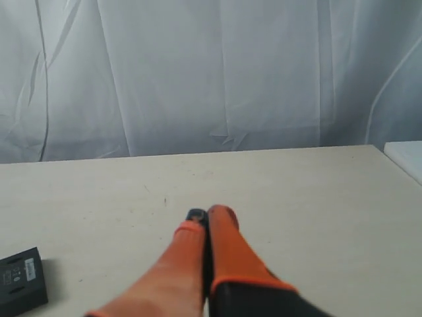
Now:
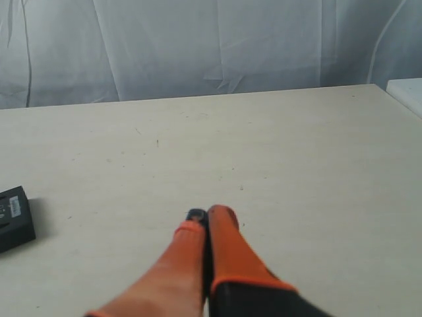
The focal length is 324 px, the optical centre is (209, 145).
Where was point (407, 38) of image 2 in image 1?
[401, 102]
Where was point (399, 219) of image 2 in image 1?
[397, 290]
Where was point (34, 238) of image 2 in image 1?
[47, 301]
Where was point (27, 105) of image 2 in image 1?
[41, 158]
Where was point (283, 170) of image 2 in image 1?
[285, 234]
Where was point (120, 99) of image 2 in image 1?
[130, 154]
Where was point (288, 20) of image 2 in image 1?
[289, 84]
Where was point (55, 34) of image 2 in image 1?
[73, 94]
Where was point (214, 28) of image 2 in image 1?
[220, 91]
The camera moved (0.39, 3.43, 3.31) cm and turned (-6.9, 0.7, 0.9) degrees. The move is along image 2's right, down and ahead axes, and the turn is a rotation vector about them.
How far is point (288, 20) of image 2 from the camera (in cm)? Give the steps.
Match in image 1: (289, 84)
Lens distortion: small
With the camera's turn undone = (289, 84) rotated by (6.9, -0.7, -0.9) degrees = (286, 41)
Shift in y = 41 - 20 = 21 px
Pixels from centre = 41 - 145 = -104 px
Depth = (focal length * move down - pixels from centre * move ahead) / shift = (324 * 3.43 - (-104) * 3.31) / 21 = (1111.32 - (-344.24)) / 21 = 1455.56 / 21 = 69.3 cm
